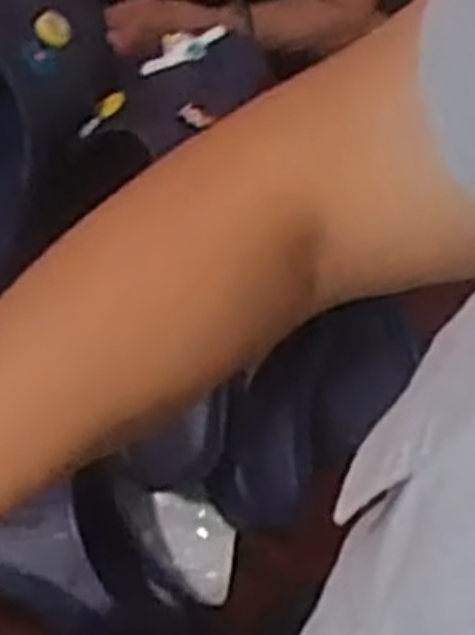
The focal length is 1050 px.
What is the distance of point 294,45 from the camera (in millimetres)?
1204

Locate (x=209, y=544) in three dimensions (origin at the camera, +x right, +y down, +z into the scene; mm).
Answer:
(-23, 186, 850)

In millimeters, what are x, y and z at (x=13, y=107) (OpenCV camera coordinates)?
(-146, -137, 684)

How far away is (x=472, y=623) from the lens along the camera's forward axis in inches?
8.35

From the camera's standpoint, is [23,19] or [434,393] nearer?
[434,393]

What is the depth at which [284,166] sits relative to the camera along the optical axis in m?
0.368

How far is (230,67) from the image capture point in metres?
0.763

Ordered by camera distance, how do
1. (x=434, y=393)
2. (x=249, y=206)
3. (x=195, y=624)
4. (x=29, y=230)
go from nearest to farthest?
(x=434, y=393)
(x=249, y=206)
(x=29, y=230)
(x=195, y=624)

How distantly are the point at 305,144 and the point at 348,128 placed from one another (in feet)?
0.053

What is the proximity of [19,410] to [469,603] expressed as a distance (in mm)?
206

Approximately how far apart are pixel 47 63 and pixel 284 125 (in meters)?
0.373

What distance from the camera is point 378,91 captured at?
14.02 inches

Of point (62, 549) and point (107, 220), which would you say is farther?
point (62, 549)

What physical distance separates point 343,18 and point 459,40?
3.067 ft

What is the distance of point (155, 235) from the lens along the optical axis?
378 millimetres

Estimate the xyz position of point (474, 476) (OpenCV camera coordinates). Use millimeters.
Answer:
(51, 35, 228)

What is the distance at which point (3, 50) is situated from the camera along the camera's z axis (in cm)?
68.8

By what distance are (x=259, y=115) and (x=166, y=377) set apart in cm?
10.1

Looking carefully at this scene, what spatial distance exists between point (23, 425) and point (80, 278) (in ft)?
0.189

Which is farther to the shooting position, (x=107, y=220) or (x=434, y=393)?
(x=107, y=220)

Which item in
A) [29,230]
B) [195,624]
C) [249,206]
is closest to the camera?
[249,206]

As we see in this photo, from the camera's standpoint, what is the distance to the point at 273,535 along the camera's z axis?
81.7 centimetres

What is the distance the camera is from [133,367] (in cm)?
38.1
